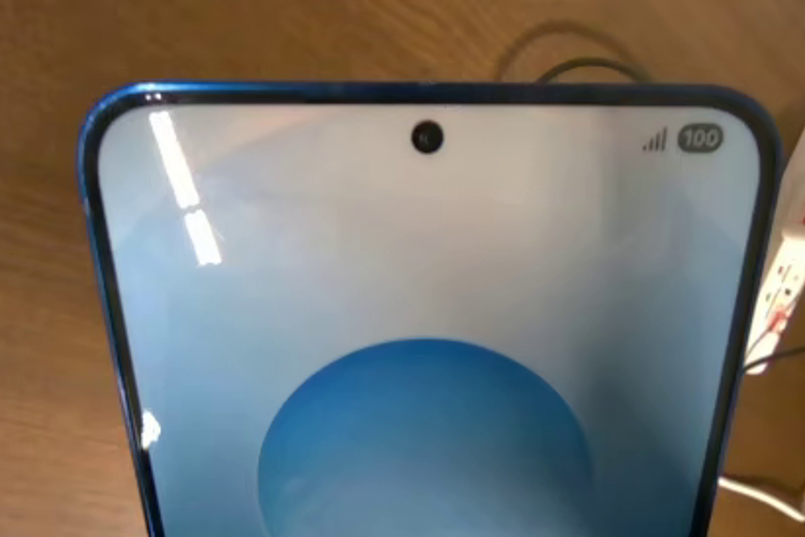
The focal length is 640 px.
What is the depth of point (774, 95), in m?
0.463
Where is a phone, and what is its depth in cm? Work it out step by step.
Location: (427, 271)
Edge pixels: (122, 394), (733, 394)
Span in pixels = 733 − 122 = 611 px
Real span ≈ 7.3 cm
Distance = focal length × real span ÷ span in pixels = 640 × 7.3 ÷ 611 = 7.6 cm
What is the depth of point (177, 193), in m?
0.068
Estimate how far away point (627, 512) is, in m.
0.082
